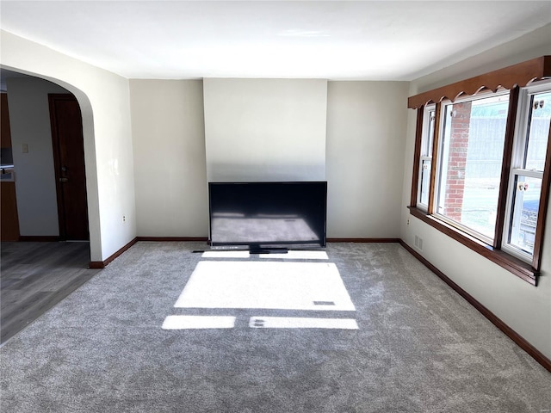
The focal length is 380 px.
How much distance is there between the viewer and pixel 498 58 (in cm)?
314

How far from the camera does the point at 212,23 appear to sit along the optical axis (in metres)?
2.51

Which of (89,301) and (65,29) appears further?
(89,301)

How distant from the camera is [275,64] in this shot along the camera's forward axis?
3973 millimetres

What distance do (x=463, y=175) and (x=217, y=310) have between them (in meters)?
2.83

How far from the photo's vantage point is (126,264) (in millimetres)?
4570

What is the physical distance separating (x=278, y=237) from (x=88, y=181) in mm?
2352

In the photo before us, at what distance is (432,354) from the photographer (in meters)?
2.71

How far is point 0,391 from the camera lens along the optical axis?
2316 millimetres

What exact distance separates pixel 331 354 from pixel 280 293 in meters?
1.12

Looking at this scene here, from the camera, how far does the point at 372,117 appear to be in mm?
5258

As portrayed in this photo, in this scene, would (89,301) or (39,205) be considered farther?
(39,205)

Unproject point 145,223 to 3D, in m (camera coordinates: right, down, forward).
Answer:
(-1.86, 0.24, 5.53)

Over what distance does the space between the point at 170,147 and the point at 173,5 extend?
10.8 ft

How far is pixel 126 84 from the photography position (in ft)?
16.9

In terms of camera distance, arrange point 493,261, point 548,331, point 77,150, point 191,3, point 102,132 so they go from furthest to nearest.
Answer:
point 77,150, point 102,132, point 493,261, point 548,331, point 191,3

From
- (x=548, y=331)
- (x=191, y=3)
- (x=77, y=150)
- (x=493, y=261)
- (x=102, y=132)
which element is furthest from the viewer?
(x=77, y=150)

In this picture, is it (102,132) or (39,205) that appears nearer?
(102,132)

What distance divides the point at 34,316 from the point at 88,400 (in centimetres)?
144

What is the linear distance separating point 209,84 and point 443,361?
4.08m

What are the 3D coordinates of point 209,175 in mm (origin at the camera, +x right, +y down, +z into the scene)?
(-892, -425, 5199)

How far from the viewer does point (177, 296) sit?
370 centimetres

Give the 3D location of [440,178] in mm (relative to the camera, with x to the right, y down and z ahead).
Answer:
(1888, -320, 4398)
